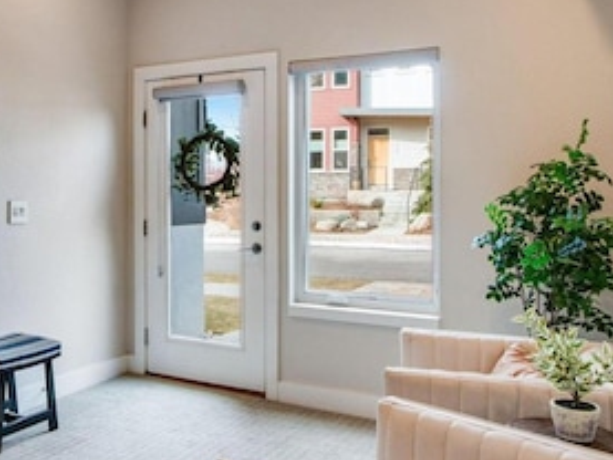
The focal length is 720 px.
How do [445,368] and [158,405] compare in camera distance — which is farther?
[158,405]

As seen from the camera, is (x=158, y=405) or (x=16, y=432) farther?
(x=158, y=405)

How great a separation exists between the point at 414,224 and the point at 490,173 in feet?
1.67

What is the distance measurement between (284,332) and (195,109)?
5.21ft

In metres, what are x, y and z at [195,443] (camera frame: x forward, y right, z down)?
(3.63, -0.57, 1.10)

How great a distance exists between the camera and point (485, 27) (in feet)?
13.2

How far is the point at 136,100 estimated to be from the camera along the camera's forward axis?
191 inches

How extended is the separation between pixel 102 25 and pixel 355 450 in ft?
10.1

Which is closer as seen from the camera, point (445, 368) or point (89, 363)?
point (445, 368)

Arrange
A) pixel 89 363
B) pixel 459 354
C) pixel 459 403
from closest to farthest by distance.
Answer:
pixel 459 403 → pixel 459 354 → pixel 89 363

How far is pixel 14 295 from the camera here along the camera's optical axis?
3864 mm

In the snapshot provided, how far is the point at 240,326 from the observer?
4652mm

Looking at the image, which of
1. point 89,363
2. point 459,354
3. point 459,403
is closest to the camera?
point 459,403

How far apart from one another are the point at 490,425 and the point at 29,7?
342cm

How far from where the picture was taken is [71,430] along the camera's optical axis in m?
3.67

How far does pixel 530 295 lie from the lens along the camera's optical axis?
386 cm

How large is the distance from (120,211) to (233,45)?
53.1 inches

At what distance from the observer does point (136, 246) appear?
16.0 feet

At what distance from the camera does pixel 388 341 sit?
4.25 metres

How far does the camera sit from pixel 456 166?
13.4 feet

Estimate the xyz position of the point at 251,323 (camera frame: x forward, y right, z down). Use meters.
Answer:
(4.60, -0.37, 0.60)

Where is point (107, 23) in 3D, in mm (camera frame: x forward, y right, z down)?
(4661, -1334, -1389)

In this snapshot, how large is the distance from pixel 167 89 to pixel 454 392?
9.90ft
